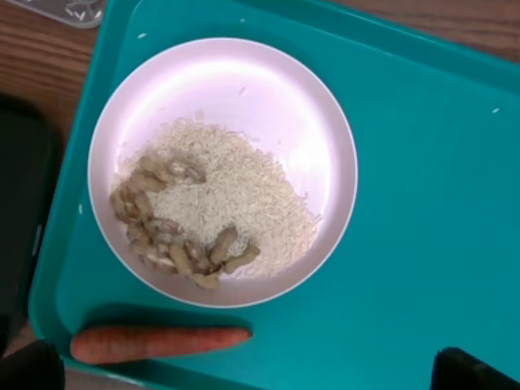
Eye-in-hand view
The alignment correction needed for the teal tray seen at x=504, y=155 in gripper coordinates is 0.19 m to the right and 0.03 m down.
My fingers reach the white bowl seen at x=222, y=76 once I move 0.02 m to the left, 0.02 m up and 0.25 m forward.
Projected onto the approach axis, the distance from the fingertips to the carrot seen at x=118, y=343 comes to 0.16 m.
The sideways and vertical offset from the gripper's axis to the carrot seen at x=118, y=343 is 0.09 m to the left and 0.14 m down.
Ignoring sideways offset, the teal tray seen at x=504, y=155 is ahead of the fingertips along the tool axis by 0.24 m.
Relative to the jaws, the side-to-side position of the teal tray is 0.19 m to the right.
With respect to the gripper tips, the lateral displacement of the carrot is 0.09 m to the left.
